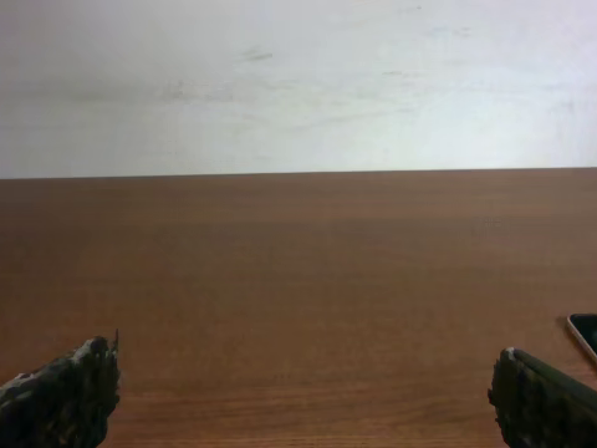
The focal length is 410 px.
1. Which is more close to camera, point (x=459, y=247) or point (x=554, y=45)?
point (x=459, y=247)
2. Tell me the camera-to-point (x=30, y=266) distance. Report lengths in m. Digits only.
0.437
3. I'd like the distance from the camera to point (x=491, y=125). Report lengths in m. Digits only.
0.593
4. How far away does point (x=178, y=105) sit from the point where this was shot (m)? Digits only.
0.584
